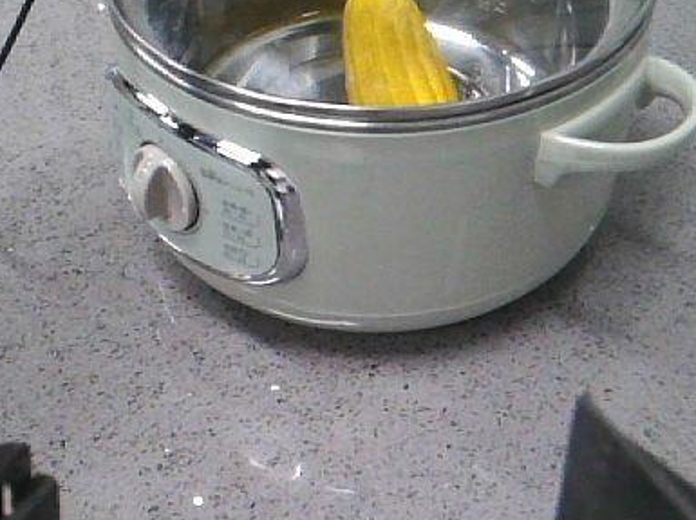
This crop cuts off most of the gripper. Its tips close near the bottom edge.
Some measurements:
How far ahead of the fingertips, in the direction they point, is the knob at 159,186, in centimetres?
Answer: 25.8cm.
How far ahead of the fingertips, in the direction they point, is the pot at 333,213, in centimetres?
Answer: 22.9cm.
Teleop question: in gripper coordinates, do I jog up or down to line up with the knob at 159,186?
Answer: Down.
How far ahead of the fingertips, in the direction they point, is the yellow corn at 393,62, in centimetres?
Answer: 32.2cm.
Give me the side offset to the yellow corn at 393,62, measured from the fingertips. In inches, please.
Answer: Right 1.8in.
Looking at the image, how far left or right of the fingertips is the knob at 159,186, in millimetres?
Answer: Left 57mm.
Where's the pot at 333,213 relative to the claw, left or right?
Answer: Right.
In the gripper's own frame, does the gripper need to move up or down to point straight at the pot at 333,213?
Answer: Down.
